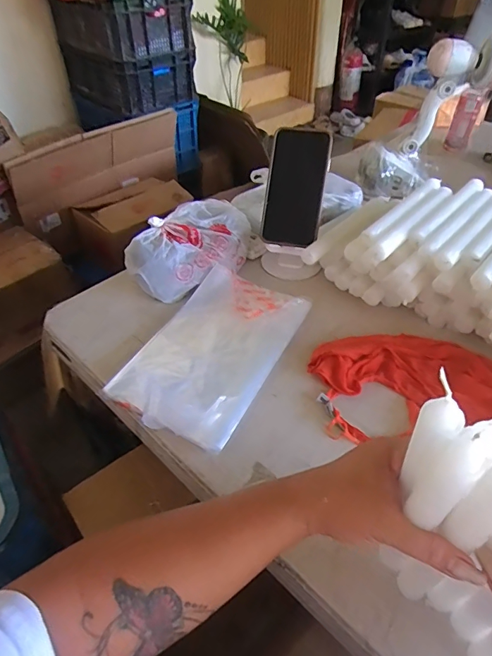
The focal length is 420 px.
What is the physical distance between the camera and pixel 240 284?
611 mm

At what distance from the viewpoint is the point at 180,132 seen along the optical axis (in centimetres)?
205.4

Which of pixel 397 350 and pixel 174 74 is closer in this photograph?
pixel 397 350

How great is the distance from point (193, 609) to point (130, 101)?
202.9 cm

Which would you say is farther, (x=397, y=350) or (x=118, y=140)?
(x=118, y=140)

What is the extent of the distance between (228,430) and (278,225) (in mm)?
316

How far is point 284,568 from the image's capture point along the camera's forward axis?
36.7cm

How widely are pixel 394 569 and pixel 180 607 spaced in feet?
0.565

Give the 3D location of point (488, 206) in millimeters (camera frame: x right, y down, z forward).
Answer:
(333, -167, 584)

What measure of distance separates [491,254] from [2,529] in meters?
0.681

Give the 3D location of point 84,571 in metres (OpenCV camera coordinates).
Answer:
(-0.111, 0.167, 0.292)

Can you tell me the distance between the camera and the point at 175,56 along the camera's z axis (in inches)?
75.75

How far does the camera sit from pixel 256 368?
0.516 meters

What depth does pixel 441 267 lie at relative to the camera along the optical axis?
1.650 ft

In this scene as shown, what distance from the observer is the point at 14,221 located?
1.748m

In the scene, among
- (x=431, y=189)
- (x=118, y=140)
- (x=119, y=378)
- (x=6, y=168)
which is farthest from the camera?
(x=118, y=140)

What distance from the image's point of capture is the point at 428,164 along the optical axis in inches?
36.82

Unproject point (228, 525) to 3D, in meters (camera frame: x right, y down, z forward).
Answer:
(-0.012, 0.140, 0.301)

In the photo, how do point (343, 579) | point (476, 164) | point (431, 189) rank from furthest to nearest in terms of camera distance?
point (476, 164), point (431, 189), point (343, 579)

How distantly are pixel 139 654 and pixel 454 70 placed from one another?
90.4 centimetres

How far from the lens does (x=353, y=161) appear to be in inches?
38.63

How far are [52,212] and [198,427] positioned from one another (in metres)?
1.520

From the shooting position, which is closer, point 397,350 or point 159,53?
point 397,350
